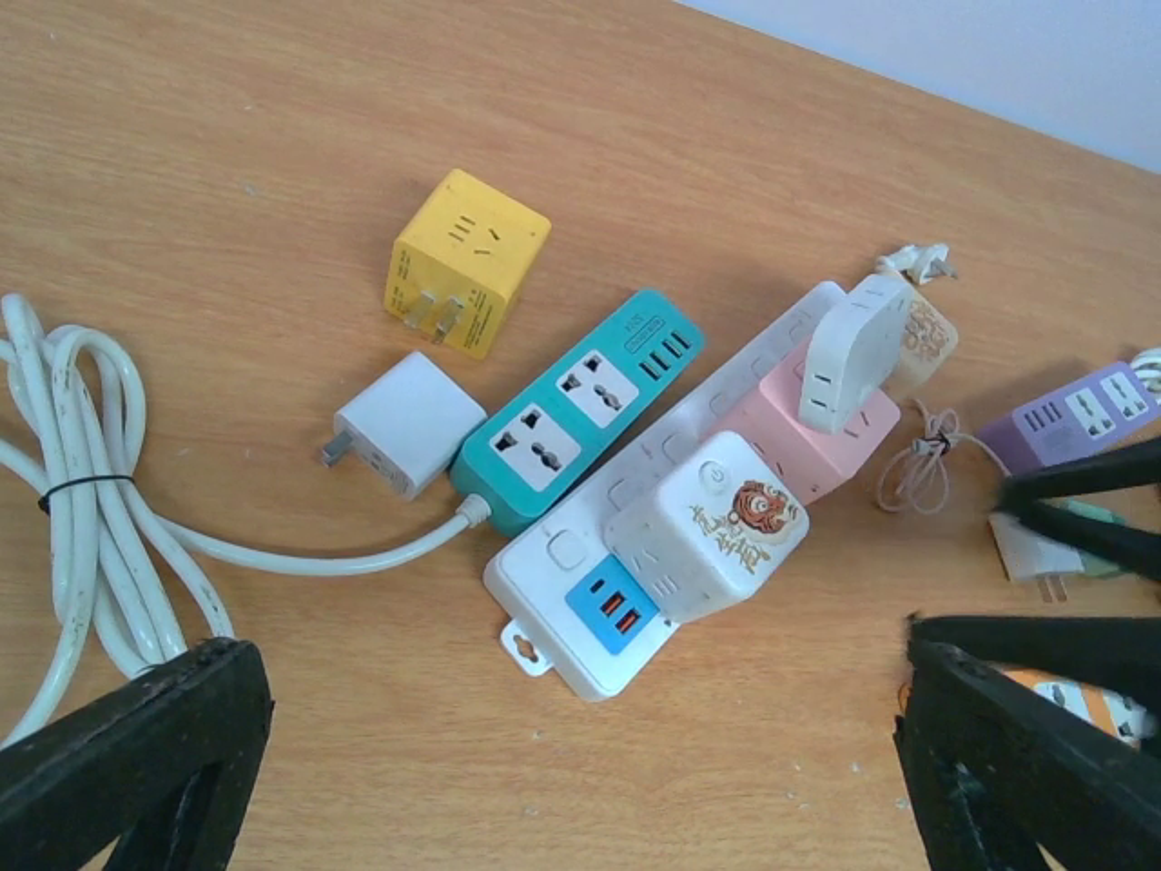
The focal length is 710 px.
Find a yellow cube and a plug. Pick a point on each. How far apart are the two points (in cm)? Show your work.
Yellow cube: at (465, 253), depth: about 33.2 cm
Plug: at (412, 418), depth: about 32.2 cm
Difference in the image plane: about 8.1 cm
Depth difference = 33.2 - 32.2 = 1.0 cm
Straight-line distance = sqrt(difference in the image plane^2 + depth difference^2) = sqrt(8.1^2 + 1.0^2) = 8.2 cm
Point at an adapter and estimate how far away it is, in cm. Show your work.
Pixel: (550, 434)
Opposite edges: (543, 374), (610, 442)
Apparent size = sqrt((610 - 543)^2 + (442 - 374)^2) = 95 px
Real size: about 4.7 cm
Distance = focal length * real size / apparent size = 710 * 4.7 / 95 = 35.1 cm
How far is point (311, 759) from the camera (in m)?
0.28
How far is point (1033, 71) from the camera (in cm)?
66.1
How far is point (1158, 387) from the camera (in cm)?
55.7
